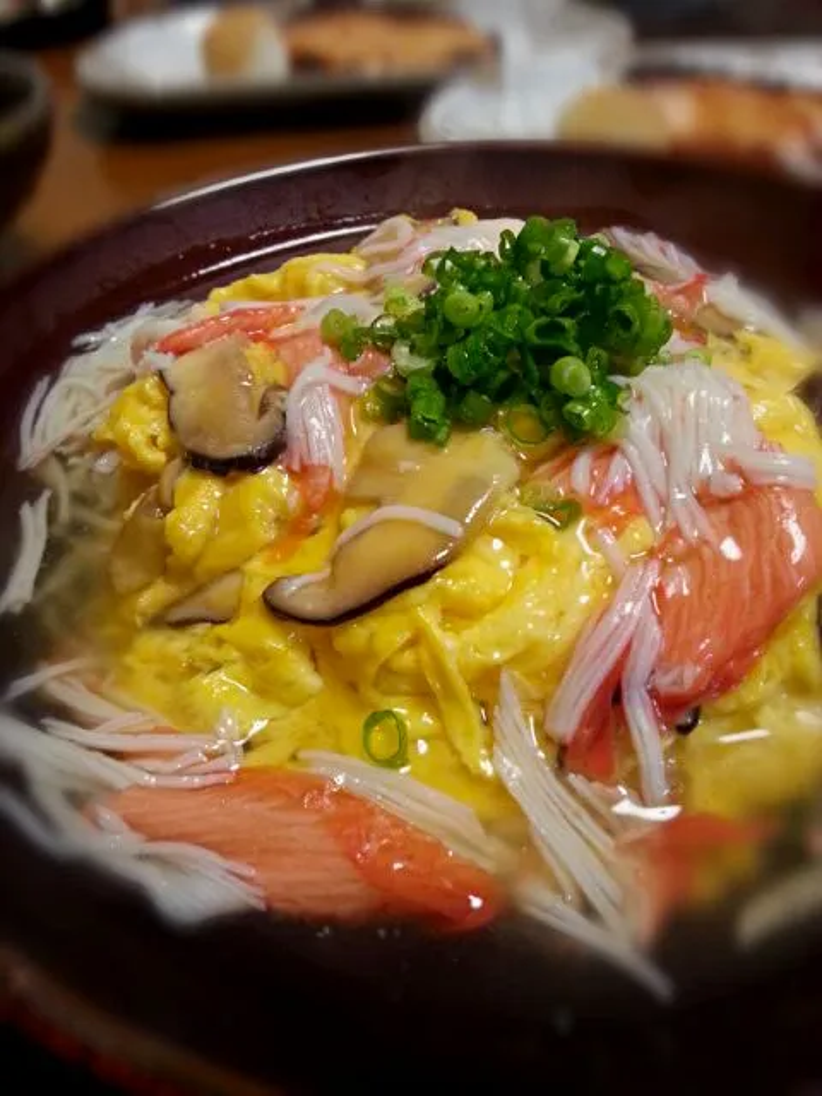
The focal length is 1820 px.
Question: Tell me which of the food on white plate at (384, 41) and the mushroom cap at (398, 536) sits nearer to the lens.
Answer: the mushroom cap

Question: How far should the jaws open to grab the mushroom cap at (398, 536)? No need to be exact.
Answer: 20 millimetres

Question: How long is the chopped green onion at (514, 338), as best you can tell? No need to be exact.
Answer: 54 millimetres

